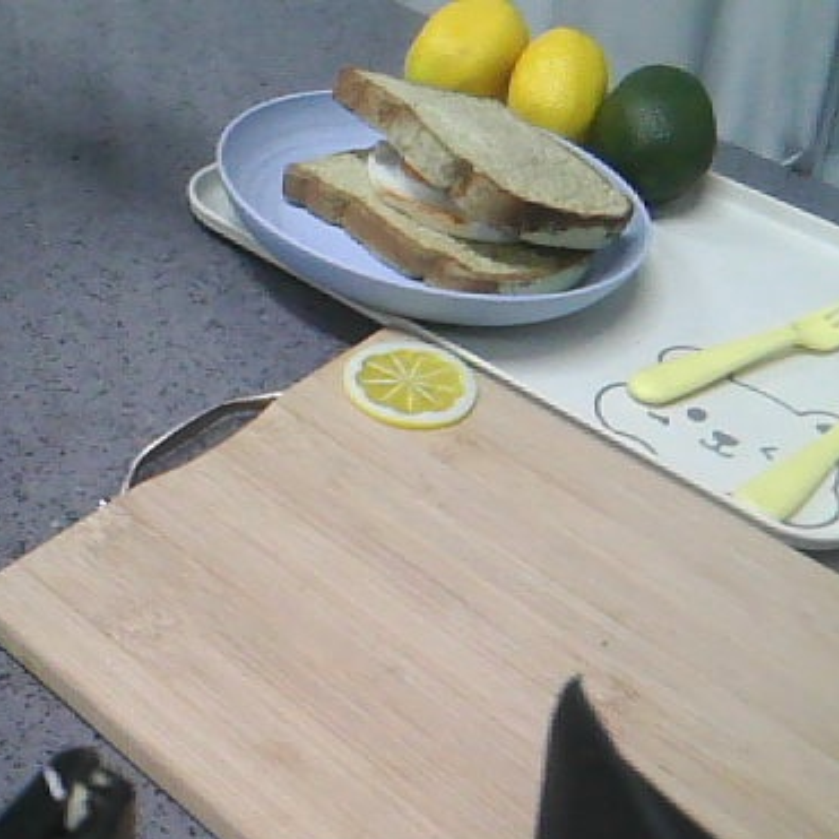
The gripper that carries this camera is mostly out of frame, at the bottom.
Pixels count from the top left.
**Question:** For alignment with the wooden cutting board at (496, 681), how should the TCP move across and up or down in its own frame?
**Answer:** 59 millimeters right, 113 millimeters down.

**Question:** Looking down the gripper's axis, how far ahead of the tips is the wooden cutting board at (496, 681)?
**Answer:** 234 millimeters.

